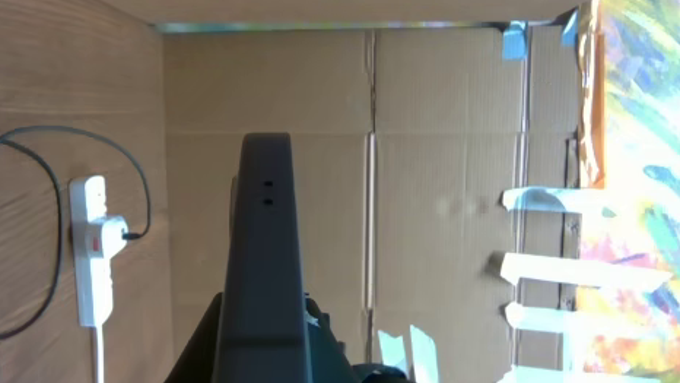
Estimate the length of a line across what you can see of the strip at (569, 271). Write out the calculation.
Actual span ≈ 33.3 cm
Edge pixels: (501, 268), (670, 277)
Span in the image = √((670 − 501)² + (277 − 268)²) = 169 px
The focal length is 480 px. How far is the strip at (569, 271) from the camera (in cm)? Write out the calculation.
Depth = focal length × actual span / span in the image = 480 × 33.3 / 169 = 94.6 cm
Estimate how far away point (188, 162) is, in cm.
102.2
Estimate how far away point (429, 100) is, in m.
0.96
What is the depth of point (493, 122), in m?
0.96
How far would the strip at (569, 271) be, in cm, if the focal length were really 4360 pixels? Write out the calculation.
Depth = focal length × actual span / span in the image = 4360 × 33.3 / 169 = 859.1 cm
